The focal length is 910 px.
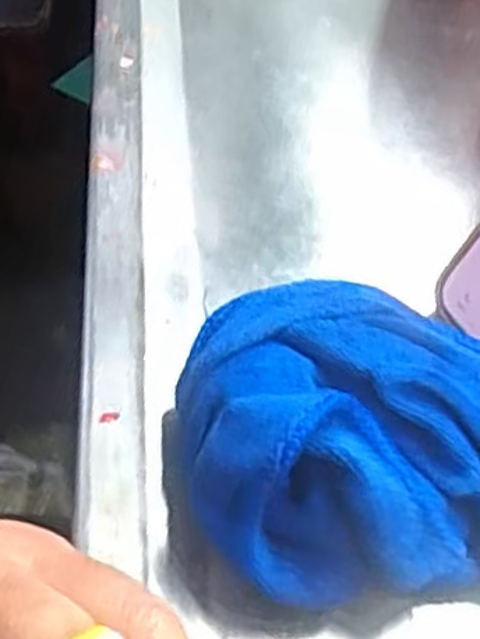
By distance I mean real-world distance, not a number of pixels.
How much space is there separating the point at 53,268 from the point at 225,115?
0.823 meters

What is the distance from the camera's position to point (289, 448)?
25.6 centimetres

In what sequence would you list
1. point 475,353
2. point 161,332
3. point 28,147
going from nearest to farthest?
point 475,353, point 161,332, point 28,147

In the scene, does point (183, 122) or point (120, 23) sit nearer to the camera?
point (183, 122)

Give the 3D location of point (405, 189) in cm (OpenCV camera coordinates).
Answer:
(7.4, -5.9, 40.7)

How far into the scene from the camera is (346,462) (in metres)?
0.264

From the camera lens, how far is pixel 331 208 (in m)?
0.394

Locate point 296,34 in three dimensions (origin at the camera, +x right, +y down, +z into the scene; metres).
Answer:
(0.031, -0.155, 0.479)

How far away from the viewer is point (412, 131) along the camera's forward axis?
16.82 inches

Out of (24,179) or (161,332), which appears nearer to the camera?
(161,332)

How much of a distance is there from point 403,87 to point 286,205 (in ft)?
0.357

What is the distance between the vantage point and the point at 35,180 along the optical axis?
3.868 ft

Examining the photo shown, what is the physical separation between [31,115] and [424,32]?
0.757 metres

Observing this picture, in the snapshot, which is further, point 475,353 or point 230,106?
point 230,106

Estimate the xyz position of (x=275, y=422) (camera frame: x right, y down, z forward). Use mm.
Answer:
(10, 28, 261)

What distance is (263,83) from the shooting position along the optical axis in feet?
1.471

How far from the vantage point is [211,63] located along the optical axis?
45.9 centimetres

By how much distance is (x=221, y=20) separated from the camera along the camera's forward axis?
488mm

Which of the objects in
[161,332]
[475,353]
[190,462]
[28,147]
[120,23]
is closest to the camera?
[190,462]

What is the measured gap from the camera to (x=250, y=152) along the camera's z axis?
414 millimetres

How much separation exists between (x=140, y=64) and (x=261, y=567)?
0.868 feet

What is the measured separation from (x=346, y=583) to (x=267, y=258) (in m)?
0.142

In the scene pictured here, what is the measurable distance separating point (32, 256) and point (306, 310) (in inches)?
38.23
